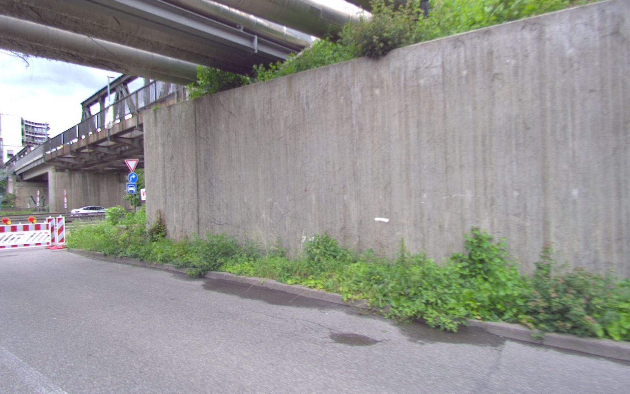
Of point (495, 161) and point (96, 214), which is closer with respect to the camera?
point (495, 161)

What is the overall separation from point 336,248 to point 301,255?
1.08 meters

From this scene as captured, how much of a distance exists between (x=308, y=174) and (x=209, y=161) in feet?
10.8

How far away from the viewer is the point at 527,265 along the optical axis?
4995 mm

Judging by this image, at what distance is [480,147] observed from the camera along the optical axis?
575 centimetres

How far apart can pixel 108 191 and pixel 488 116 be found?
46648 mm

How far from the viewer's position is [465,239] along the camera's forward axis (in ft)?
19.3

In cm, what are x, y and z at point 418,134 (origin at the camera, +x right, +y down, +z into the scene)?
(163, -97, 631)

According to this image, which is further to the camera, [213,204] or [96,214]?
[96,214]

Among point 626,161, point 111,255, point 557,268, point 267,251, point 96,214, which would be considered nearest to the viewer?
point 626,161

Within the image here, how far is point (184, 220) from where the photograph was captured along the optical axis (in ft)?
34.4

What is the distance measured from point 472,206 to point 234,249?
15.3 ft

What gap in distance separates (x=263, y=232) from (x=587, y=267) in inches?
225

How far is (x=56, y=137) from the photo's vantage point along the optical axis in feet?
115

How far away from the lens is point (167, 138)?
35.8 feet

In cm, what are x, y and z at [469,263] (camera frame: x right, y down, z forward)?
(224, 94, 585)

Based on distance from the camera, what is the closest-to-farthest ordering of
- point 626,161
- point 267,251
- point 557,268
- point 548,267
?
point 548,267, point 626,161, point 557,268, point 267,251

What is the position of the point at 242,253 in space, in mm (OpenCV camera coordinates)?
(-1534, 1175, 8124)

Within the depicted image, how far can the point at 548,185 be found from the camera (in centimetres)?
530

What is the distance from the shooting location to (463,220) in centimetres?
594

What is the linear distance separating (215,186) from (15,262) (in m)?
7.63

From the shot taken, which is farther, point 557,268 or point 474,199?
point 474,199

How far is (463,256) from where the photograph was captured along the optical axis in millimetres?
5911
